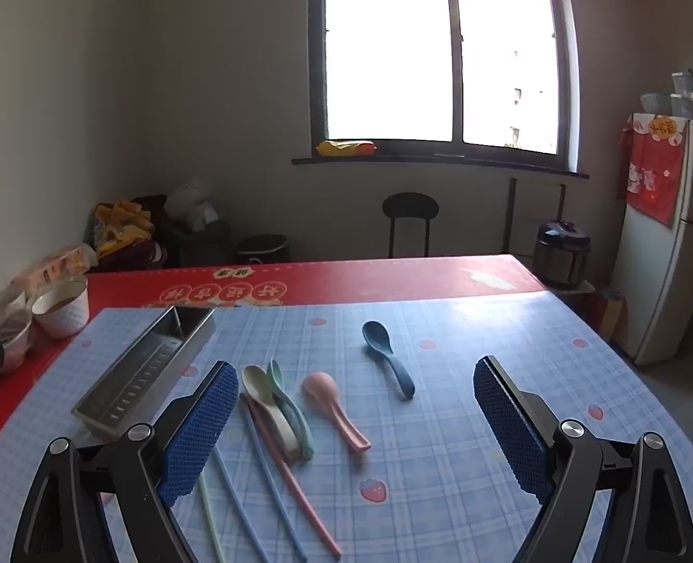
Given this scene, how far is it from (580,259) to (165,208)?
5.850 ft

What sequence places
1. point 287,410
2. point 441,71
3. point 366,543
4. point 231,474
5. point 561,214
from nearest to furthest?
point 366,543 → point 231,474 → point 287,410 → point 441,71 → point 561,214

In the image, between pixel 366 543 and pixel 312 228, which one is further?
pixel 312 228

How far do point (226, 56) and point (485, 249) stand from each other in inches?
61.54

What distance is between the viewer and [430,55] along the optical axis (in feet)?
4.127

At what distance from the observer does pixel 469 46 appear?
123.0 centimetres

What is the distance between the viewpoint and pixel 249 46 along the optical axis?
1.107 m

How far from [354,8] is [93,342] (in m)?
1.670

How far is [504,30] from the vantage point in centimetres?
117.5

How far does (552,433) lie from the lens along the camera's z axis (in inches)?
2.52

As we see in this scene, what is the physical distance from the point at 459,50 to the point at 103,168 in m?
1.719

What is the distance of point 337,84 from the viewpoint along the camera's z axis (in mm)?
1326

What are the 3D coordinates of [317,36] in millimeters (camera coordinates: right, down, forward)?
(-140, -1134, 1177)

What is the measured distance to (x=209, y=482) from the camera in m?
0.259

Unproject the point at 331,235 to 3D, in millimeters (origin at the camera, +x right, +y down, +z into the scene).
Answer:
(-71, -210, 1470)

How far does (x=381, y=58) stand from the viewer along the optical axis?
50.02 inches

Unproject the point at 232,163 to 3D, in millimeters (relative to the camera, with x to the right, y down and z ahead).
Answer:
(-515, -532, 1321)

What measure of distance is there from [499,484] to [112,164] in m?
1.558

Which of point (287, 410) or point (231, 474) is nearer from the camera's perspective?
point (231, 474)

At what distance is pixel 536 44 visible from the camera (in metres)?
1.197

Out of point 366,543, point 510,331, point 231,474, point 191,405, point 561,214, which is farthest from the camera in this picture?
point 561,214

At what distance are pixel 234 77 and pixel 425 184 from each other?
3.302 ft
